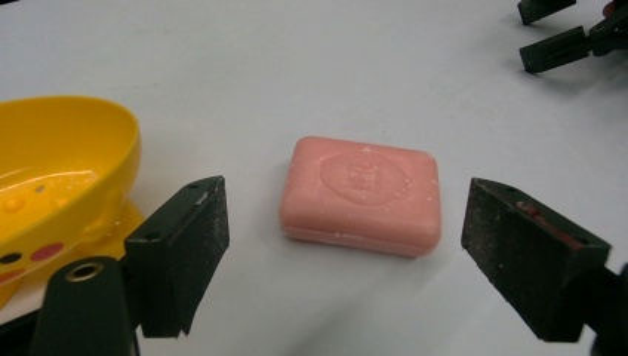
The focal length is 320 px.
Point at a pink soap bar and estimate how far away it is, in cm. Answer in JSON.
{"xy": [360, 202], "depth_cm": 15.0}
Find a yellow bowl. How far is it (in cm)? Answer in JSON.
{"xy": [68, 135], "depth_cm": 14.8}
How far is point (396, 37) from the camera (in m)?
0.28
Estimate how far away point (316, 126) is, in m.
0.21
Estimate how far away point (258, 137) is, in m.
0.21
